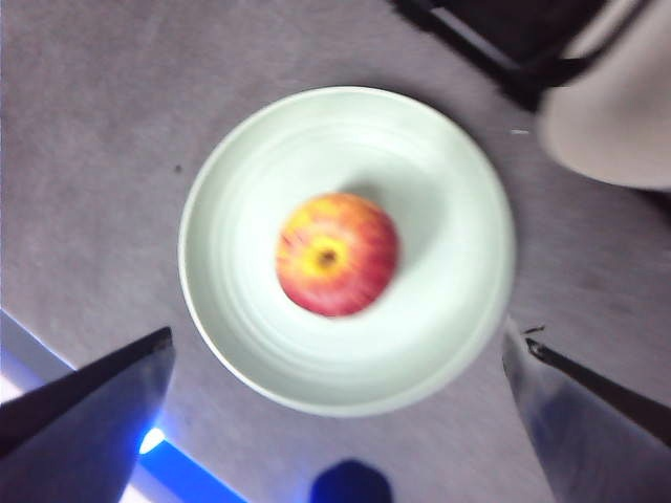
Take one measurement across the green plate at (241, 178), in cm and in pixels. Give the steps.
True size ≈ 20.1 cm
Edge pixels: (347, 87), (347, 416)
Size in the image = 416 - 87 = 329 px
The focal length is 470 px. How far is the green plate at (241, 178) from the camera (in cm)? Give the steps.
Distance from the camera = focal length · true size / size in the image = 470 · 20.1 / 329 = 28.7 cm
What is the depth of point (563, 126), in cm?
25.0
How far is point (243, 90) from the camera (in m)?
0.309
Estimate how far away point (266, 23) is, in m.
0.305
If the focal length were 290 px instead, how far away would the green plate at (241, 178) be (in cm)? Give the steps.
Distance from the camera = focal length · true size / size in the image = 290 · 20.1 / 329 = 17.7 cm
